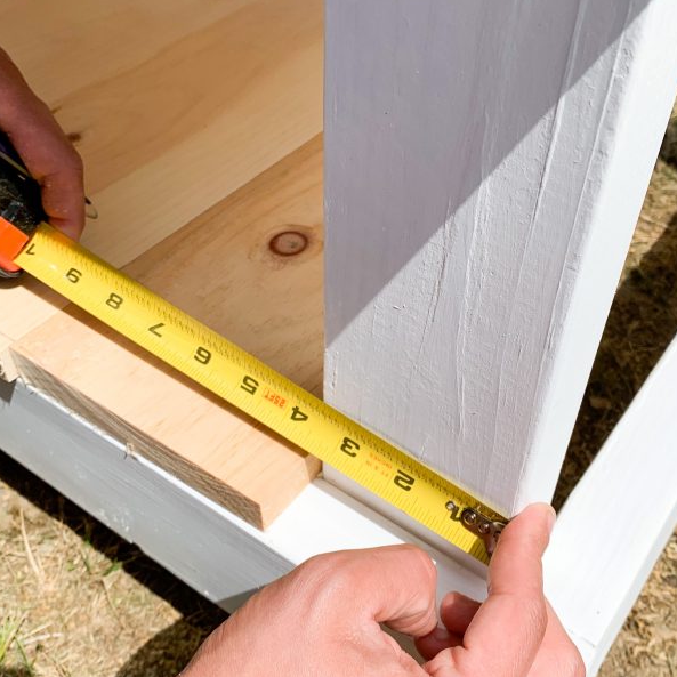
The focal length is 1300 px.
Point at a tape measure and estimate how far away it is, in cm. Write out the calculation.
Position in the image: (258, 392)
Edge pixels: (27, 244), (490, 539)
Size in the image = √((490 - 27)² + (539 - 244)²) = 549 px
Physical size ≈ 24.5 cm
Distance from the camera = focal length · physical size / size in the image = 1300 · 24.5 / 549 = 58.0 cm
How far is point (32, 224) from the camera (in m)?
0.623
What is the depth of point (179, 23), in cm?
80.1
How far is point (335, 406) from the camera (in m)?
0.565
